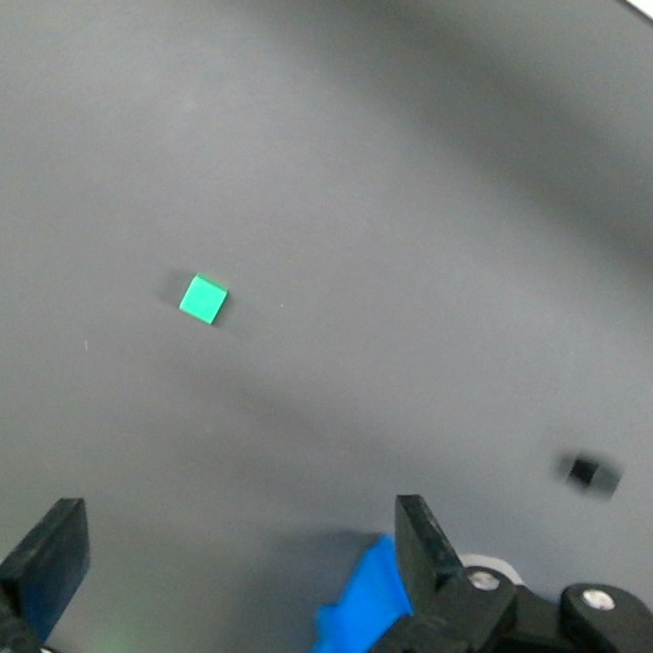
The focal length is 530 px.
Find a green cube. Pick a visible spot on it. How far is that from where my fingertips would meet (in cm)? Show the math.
Where the fingertips would meet: pixel (243, 531), depth ≈ 16.4 cm
Green cube: pixel (204, 298), depth ≈ 55.2 cm
Forward = object depth - fingertip depth = 55.2 - 16.4 = 38.8 cm
Right of the fingertips ≈ -6.4 cm
Down from the fingertips ≈ -9.8 cm
Total distance = √(forward² + right² + down²) = √(38.8² + (-6.4)² + (-9.8)²) = 40.5 cm
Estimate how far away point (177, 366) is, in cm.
57.6
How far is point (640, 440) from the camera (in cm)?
62.7
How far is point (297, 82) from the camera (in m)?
0.521
